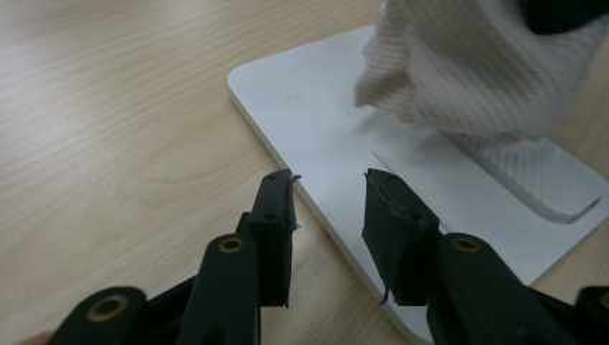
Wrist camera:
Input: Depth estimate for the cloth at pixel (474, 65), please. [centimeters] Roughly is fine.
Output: 10 centimeters
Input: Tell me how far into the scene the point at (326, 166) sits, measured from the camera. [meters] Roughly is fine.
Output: 0.14 meters
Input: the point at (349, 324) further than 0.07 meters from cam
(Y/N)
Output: Y
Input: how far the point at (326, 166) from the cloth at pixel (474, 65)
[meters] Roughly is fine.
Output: 0.07 meters
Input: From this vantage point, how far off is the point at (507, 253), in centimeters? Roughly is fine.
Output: 12 centimeters
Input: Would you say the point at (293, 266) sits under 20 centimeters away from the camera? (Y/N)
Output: Y
